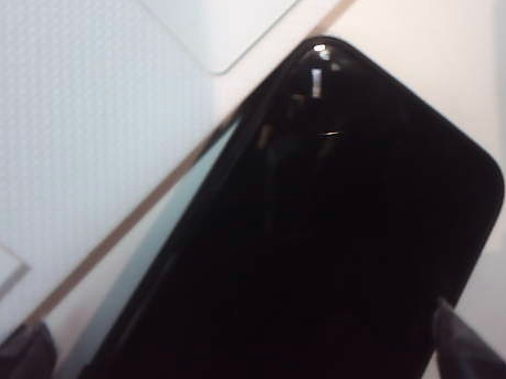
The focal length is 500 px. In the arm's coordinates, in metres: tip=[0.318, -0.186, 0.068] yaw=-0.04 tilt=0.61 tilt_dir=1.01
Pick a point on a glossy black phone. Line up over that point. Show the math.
Glossy black phone: pixel (344, 209)
Where the gripper would land: (213, 289)
Offset right in the image ≈ 0.034 m
Offset up in the image ≈ 0.019 m
Image right, in the arm's axes = (cos(yaw), sin(yaw)) = (cos(-0.04), sin(-0.04)) = (0.999, -0.040)
Image up, in the arm's axes = (-sin(yaw), cos(yaw)) = (0.040, 0.999)
Move = offset right × image right + offset up × image up = 0.034 × (0.999, -0.040) + 0.019 × (0.040, 0.999) = (0.035, 0.018) m
New position = tip + move = (0.318, -0.186) + (0.035, 0.018) = (0.353, -0.168) m
Distance to move = √(0.035² + 0.018²) = 0.039 m
Lined up to begin with (within 0.02 m)? 0.039 ≥ 0.02, so no
